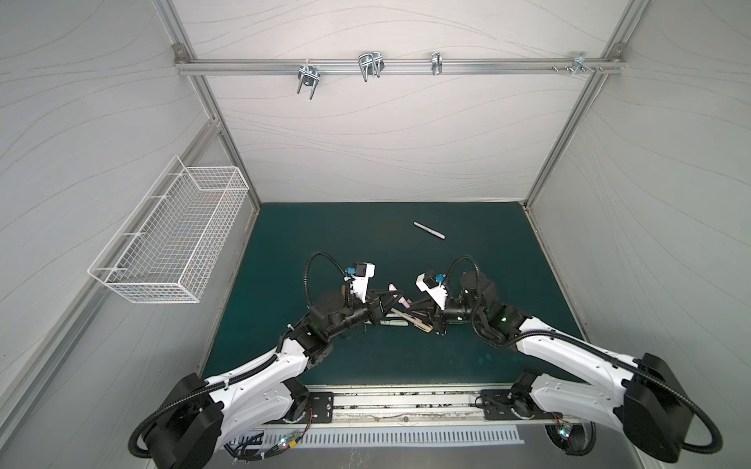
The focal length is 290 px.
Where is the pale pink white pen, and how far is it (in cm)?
(430, 230), 115.0 cm
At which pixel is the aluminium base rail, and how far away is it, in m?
(365, 408), 0.763 m
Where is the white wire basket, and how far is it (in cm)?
(172, 237), 71.3 cm
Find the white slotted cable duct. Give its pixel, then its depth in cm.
(427, 435), 71.9 cm
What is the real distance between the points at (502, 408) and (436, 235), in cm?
60.1
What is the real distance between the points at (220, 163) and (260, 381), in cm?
78.9
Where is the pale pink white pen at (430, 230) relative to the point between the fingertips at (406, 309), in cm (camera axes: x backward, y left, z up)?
-40.0, -12.7, 20.8
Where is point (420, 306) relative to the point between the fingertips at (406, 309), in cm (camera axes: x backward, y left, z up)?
4.2, -3.0, 1.7
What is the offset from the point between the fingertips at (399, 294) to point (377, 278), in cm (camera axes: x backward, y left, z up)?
5.2, 5.5, 5.0
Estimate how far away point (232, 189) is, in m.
0.747
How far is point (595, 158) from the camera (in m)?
0.911
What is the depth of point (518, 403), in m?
0.668
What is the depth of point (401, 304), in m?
0.735
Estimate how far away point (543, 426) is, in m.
0.729
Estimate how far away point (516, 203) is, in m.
1.271
